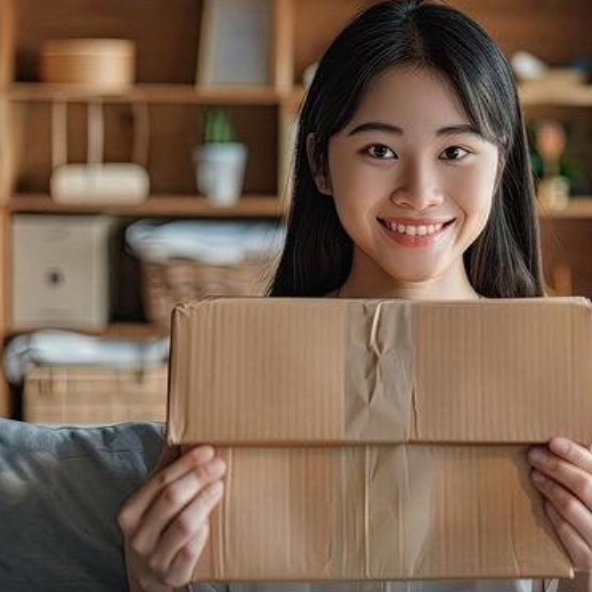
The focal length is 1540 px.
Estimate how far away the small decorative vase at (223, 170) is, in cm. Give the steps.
Edges: (220, 142), (220, 206)
Physical size ≈ 18.2 cm
Apparent size = 206 - 142 = 64 px
Distance = focal length * physical size / apparent size = 1540 * 18.2 / 64 = 437.9 cm
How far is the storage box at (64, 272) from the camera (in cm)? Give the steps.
Edges: (64, 215), (64, 328)
Physical size ≈ 32.3 cm
Apparent size = 328 - 215 = 113 px
Distance = focal length * physical size / apparent size = 1540 * 32.3 / 113 = 440.2 cm
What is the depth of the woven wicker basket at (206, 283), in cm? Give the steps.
Edges: (141, 279), (272, 276)
Physical size ≈ 36.5 cm
Apparent size = sqrt((272 - 141)^2 + (279 - 276)^2) = 131 px
Distance = focal length * physical size / apparent size = 1540 * 36.5 / 131 = 429.1 cm
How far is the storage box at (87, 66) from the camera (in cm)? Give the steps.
Edges: (39, 62), (135, 64)
Physical size ≈ 27.0 cm
Apparent size = sqrt((135 - 39)^2 + (64 - 62)^2) = 96 px
Distance = focal length * physical size / apparent size = 1540 * 27.0 / 96 = 433.1 cm
